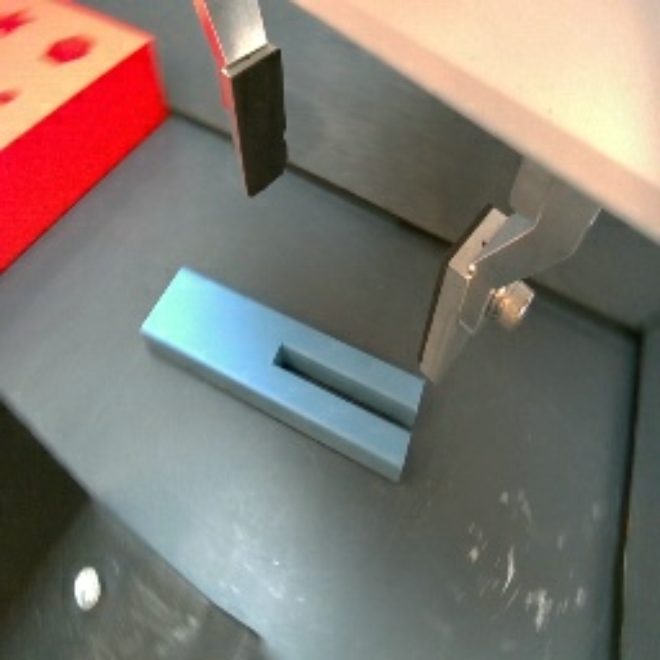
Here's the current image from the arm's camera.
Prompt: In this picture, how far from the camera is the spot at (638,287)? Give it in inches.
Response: around 8.9 in

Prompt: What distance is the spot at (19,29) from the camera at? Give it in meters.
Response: around 0.311 m

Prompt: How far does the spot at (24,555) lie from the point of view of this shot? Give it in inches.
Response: around 6.3 in

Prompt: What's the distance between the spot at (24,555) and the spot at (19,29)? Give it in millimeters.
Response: around 309 mm

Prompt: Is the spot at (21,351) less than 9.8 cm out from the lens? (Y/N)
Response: N

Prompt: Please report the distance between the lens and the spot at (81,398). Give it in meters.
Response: around 0.218 m

